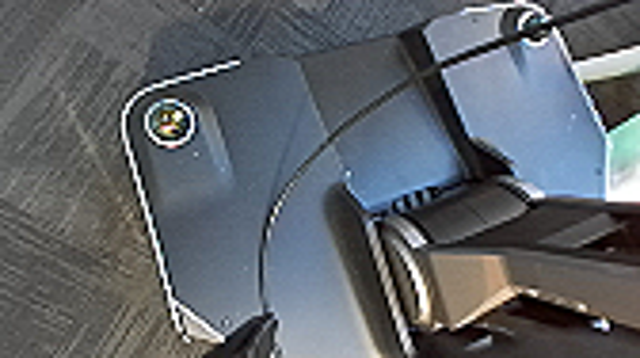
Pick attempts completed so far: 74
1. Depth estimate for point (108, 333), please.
60.0 cm
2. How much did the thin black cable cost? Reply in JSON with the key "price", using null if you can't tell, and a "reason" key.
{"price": null, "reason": "I can't tell the price from a photo"}
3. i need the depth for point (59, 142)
60.4 cm
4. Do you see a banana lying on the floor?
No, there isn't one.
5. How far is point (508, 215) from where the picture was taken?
35.9 cm
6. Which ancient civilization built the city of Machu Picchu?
The Inca
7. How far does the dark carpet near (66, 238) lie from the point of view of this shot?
59.6 cm
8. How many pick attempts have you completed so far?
74 attempts
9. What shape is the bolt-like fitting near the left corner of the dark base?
It is round.
